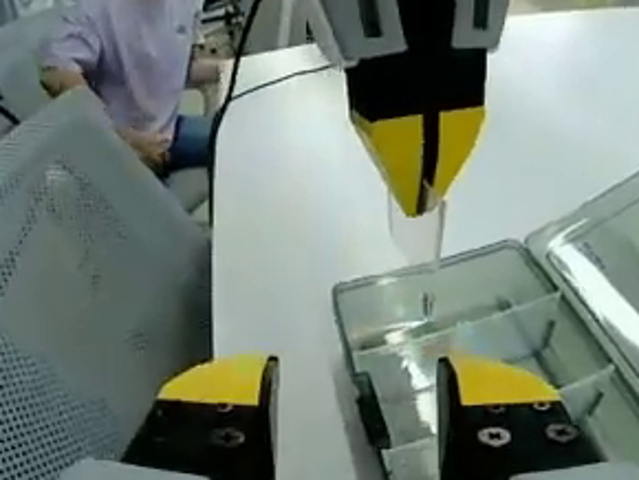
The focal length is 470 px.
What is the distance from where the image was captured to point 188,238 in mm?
371

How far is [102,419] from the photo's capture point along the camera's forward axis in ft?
0.745

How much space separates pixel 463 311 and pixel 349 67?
19.4 cm

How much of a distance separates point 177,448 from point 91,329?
0.206 meters

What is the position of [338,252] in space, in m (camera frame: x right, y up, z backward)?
(0.014, -0.009, -0.355)

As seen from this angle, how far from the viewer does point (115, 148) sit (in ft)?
1.053

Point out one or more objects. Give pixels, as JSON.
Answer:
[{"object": "clear fixture box", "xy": [481, 342]}, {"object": "small clear divider", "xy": [421, 236]}]

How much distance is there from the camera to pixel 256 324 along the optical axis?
0.309 metres

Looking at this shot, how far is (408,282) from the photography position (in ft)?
0.870

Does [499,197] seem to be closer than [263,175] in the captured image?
Yes

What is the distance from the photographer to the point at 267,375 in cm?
10.7

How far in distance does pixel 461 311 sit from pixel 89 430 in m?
0.233

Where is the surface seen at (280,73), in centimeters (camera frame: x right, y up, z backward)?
(-6.0, 25.1, -67.4)

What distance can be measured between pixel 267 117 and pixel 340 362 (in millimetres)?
368

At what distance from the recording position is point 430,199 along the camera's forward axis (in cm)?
17.9

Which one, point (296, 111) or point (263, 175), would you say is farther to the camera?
point (296, 111)

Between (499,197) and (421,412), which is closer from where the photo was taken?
(421,412)

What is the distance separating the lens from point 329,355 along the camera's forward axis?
0.929 feet
